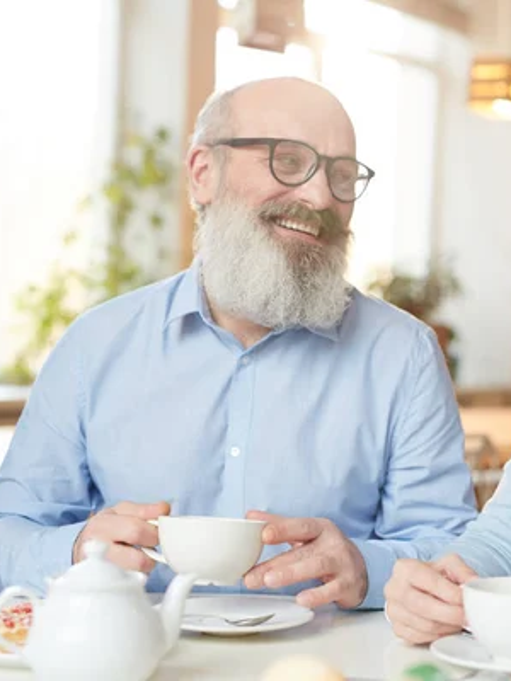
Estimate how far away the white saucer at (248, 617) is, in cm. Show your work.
Opposite edges: (183, 614), (314, 614)
Real size ≈ 15.2 cm
Size in the image = 314 - 183 = 131 px
Focal length ≈ 1340 px
Depth = focal length × real size / size in the image = 1340 × 15.2 / 131 = 155.5 cm
